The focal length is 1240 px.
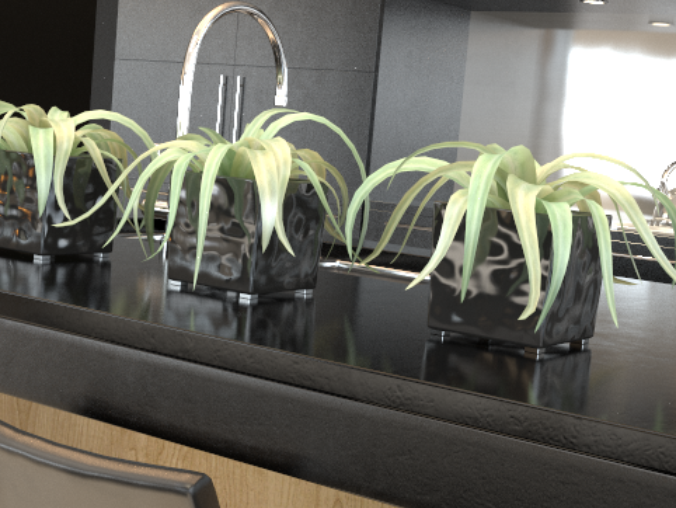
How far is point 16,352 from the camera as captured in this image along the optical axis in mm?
1412

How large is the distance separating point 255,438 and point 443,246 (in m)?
0.29

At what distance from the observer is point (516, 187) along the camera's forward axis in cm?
126

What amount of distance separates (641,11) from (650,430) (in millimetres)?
4114

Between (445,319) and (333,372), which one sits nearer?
(333,372)

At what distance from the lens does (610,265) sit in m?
1.25

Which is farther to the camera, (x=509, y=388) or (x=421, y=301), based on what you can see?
(x=421, y=301)

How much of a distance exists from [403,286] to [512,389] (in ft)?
2.30

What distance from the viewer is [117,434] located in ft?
7.00

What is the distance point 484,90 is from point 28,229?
12.4ft

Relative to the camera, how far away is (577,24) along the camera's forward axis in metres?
5.06

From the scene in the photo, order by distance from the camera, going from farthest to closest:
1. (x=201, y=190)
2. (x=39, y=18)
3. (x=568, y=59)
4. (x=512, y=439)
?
(x=39, y=18) → (x=568, y=59) → (x=201, y=190) → (x=512, y=439)

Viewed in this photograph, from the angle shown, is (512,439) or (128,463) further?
(128,463)

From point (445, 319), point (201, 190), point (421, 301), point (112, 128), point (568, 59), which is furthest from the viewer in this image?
point (112, 128)

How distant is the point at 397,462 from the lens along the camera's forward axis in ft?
3.68

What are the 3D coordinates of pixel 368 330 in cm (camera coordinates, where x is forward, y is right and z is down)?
(136, 3, 8)

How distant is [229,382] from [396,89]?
3.80 meters

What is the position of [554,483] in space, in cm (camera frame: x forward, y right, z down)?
(103, 18, 19)

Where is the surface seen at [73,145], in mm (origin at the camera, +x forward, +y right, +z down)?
(1803, -385, -158)

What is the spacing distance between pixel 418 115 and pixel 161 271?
3.47 m

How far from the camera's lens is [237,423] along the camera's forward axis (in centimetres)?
123

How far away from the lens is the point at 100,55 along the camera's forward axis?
5678mm

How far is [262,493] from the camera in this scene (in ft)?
6.41
